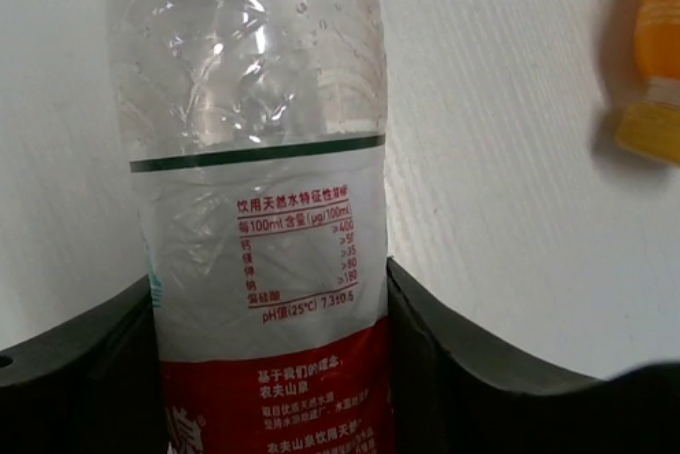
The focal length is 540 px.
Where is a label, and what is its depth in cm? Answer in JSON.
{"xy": [266, 240], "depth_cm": 10.2}
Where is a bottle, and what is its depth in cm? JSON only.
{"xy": [247, 62], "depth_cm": 10.7}
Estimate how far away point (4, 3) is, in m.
0.202
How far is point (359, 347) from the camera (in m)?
0.108
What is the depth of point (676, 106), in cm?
19.5
